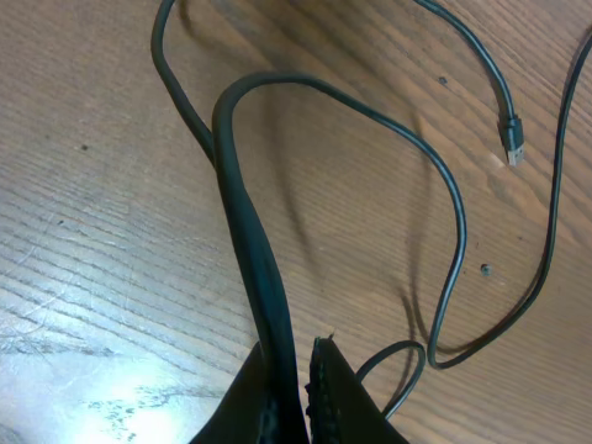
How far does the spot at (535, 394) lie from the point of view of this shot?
~31.2 centimetres.
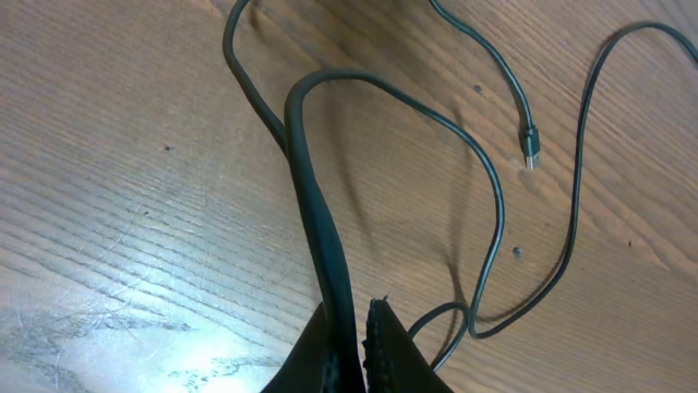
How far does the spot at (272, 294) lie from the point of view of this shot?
~23.3 centimetres.
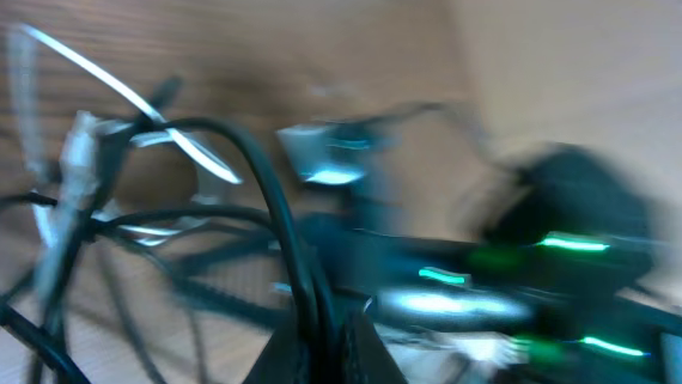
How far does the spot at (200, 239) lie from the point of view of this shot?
~30.4 centimetres.
